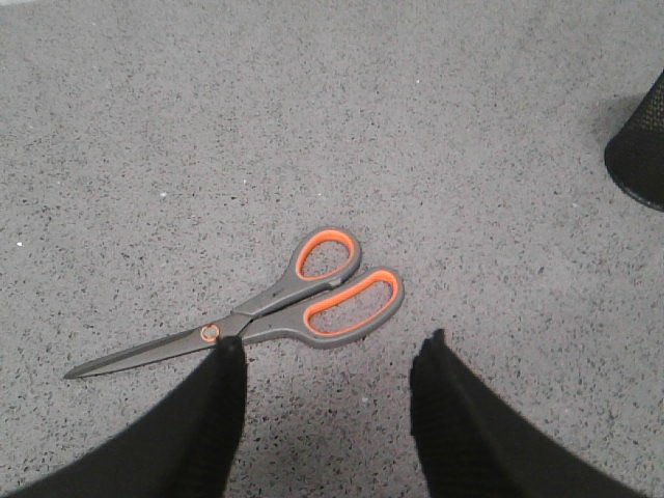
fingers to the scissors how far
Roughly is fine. 20 cm
